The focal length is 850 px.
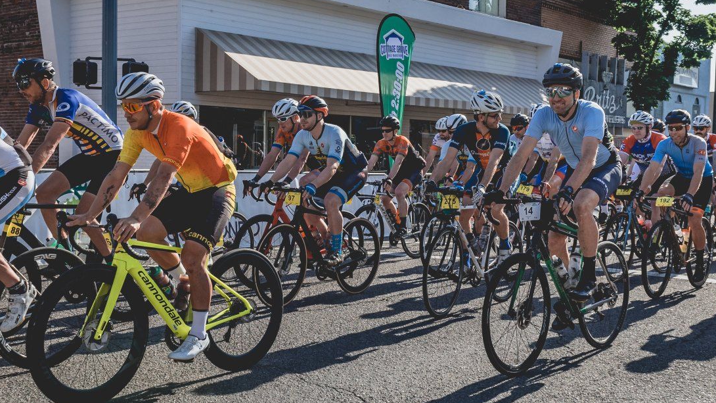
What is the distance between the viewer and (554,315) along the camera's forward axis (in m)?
7.17

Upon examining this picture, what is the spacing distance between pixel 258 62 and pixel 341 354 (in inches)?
424

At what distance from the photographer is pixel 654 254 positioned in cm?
922

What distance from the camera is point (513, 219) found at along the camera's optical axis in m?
9.14

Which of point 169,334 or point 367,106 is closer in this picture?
point 169,334

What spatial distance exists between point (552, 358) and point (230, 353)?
2.39m

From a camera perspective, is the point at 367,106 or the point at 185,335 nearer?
the point at 185,335

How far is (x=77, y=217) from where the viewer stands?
4912mm

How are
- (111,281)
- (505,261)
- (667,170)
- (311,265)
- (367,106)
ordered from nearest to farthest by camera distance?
(111,281)
(505,261)
(311,265)
(667,170)
(367,106)

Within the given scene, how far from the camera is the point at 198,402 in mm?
4938

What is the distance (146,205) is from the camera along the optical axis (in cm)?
473

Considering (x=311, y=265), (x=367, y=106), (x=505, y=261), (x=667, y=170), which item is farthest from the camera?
(x=367, y=106)

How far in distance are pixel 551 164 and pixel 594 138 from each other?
1.99 metres

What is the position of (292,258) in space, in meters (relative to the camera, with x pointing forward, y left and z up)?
(8.16, 0.63, -0.54)

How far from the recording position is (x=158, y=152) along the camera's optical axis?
5041mm

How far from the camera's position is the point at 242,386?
209 inches

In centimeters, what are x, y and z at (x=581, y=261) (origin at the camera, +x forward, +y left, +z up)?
(638, -165, -45)

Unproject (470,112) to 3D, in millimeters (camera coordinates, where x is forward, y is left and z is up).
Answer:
(24619, -3216, 2543)

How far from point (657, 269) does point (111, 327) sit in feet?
21.1

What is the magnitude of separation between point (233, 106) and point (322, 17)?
3306 millimetres

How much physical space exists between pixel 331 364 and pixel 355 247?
2870mm

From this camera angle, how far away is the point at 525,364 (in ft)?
19.4
